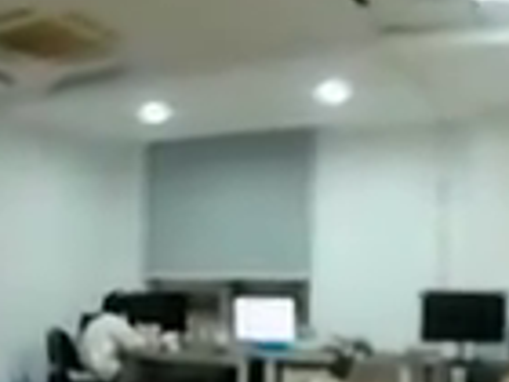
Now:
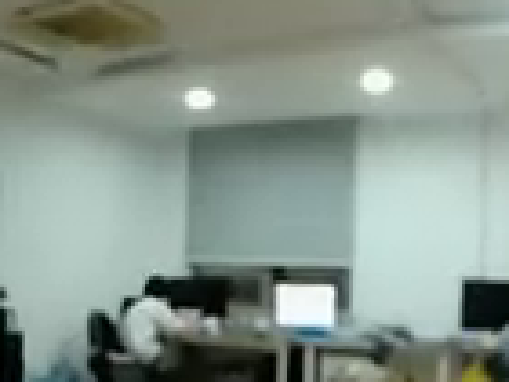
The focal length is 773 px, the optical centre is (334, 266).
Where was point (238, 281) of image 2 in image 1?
[197, 296]
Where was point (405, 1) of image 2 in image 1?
[360, 12]
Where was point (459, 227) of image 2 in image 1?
[418, 238]
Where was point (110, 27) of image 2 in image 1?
[65, 41]
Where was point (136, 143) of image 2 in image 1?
[92, 158]
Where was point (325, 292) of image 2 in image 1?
[284, 306]
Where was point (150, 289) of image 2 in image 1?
[109, 305]
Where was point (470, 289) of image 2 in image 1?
[430, 300]
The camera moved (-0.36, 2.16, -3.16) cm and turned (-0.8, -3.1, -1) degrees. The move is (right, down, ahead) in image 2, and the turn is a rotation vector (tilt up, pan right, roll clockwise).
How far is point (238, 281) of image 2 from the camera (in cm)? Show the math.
Match in image 1: (197, 296)
Lens distortion: small
With the camera's turn undone = (197, 296) rotated by (0.8, 3.1, 1) degrees = (239, 283)
Shift in y = 283 − 281 = 2 px, too small to triangulate
Depth by eye ≈ 573.3 cm
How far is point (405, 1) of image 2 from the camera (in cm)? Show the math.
Match in image 1: (360, 12)
Lens distortion: too large to triangulate
Depth by eye ≈ 392.4 cm
